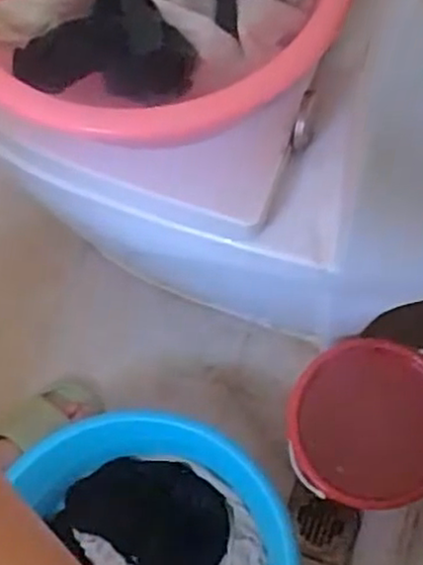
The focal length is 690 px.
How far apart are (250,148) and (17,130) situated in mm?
245

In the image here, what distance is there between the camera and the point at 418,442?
0.885m

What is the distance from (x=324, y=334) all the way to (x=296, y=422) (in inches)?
7.87

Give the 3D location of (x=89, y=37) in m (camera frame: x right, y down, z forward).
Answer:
(-0.114, -0.230, 0.671)

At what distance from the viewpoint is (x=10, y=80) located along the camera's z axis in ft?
1.991

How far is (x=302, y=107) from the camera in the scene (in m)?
0.724

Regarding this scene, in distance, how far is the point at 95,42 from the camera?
26.36 inches

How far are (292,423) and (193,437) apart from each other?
13.6 cm

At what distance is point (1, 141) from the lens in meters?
0.785

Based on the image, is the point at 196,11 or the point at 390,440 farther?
the point at 390,440

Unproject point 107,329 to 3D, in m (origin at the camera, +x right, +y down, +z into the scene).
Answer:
(-0.177, 0.082, 1.193)

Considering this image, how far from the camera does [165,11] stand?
0.661 metres

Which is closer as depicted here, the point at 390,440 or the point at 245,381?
the point at 390,440

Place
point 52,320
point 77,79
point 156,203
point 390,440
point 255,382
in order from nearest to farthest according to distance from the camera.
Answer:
point 77,79
point 156,203
point 390,440
point 255,382
point 52,320

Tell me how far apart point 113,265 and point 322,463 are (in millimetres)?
510

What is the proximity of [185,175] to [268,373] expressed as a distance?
1.448 feet

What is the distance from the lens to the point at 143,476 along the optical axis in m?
1.034

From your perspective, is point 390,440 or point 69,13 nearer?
point 69,13

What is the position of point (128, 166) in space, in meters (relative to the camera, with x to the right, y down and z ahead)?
(-0.083, -0.116, 0.714)

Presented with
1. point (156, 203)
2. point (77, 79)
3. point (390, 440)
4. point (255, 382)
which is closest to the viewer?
point (77, 79)

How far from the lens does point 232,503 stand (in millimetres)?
980

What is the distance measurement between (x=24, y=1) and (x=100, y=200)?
0.678 feet

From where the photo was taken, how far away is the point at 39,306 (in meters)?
1.215
